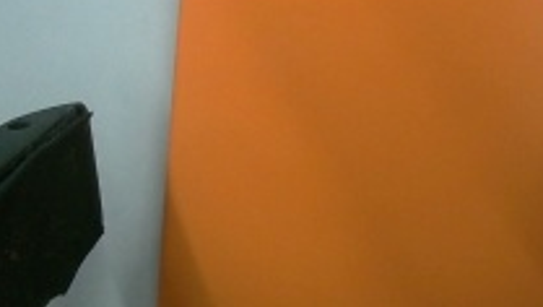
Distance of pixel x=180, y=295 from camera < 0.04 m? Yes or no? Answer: no
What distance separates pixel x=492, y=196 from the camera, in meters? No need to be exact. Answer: approximately 0.08 m
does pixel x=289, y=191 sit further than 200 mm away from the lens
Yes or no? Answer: no
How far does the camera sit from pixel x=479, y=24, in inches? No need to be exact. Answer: approximately 4 in
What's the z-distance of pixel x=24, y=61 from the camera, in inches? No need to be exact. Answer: approximately 5 in
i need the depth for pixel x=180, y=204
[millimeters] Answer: approximately 89 mm
